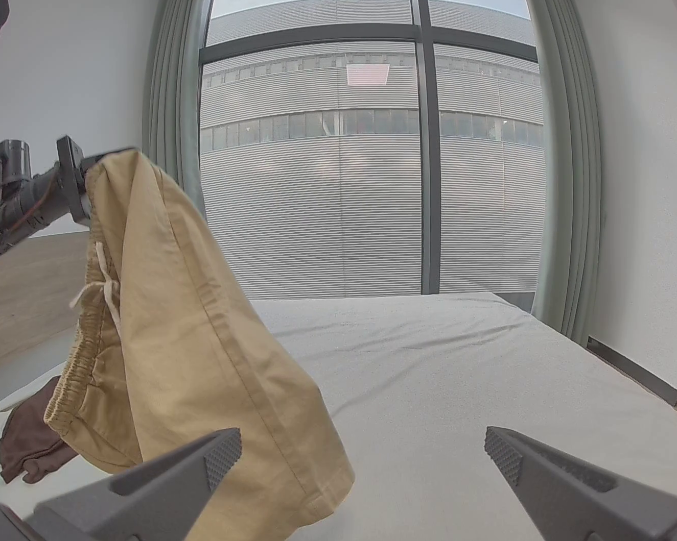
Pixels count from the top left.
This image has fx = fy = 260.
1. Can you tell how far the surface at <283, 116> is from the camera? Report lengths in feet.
4.9
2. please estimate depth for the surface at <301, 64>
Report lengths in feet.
4.7
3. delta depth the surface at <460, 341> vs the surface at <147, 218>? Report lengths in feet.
2.0
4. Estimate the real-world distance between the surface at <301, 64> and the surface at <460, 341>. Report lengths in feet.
5.8
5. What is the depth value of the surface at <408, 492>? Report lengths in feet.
1.0
